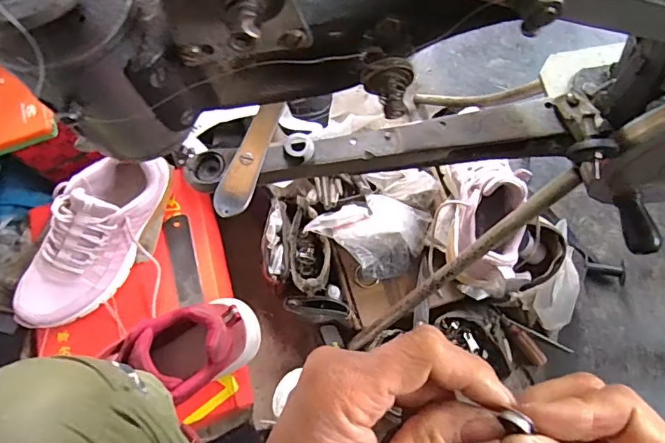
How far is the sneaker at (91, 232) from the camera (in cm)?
57.2
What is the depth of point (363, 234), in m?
0.62
